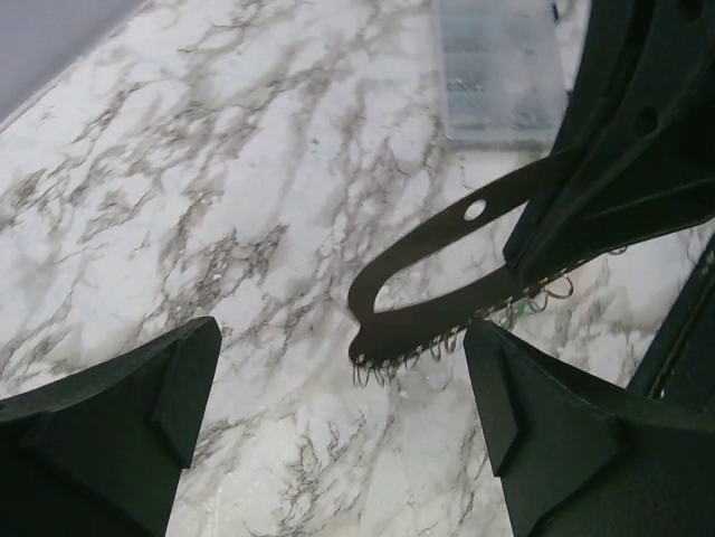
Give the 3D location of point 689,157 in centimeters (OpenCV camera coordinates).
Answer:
(11.8, -4.2, 15.5)

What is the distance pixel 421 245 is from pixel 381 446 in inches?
11.95

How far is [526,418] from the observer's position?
10.1 cm

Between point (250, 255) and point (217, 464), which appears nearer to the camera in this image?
point (217, 464)

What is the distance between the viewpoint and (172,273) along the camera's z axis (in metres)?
0.452

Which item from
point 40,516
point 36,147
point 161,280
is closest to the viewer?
point 40,516

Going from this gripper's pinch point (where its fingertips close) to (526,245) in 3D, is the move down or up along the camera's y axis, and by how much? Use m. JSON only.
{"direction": "up", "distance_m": 0.031}

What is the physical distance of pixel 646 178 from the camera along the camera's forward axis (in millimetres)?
162

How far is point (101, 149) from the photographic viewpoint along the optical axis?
0.487 meters

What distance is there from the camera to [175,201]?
0.473 meters

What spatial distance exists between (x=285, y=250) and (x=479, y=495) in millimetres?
305

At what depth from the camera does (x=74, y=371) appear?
1.393 ft

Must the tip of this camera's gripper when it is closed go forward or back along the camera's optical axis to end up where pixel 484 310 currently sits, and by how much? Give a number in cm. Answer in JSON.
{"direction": "forward", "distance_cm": 6.2}

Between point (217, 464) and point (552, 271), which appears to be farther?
point (217, 464)

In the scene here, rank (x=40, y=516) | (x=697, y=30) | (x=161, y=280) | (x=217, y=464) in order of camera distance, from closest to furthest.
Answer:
(x=40, y=516) < (x=697, y=30) < (x=217, y=464) < (x=161, y=280)

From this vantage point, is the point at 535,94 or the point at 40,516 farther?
the point at 535,94

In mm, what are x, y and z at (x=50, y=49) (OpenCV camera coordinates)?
(-357, -258, 499)

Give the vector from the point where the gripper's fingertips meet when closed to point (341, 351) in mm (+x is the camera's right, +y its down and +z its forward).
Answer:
(-13, 59, 287)

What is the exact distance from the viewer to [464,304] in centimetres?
20.5

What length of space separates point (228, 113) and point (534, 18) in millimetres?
382

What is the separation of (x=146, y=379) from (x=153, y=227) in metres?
0.408

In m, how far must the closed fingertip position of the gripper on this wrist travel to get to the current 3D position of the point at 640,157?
0.121

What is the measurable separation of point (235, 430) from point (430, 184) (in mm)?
325

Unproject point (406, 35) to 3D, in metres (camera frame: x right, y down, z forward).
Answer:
(0.056, -0.295, 0.539)

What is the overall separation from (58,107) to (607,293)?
0.647 m

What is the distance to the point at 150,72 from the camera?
515mm

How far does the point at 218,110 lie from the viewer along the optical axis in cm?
50.4
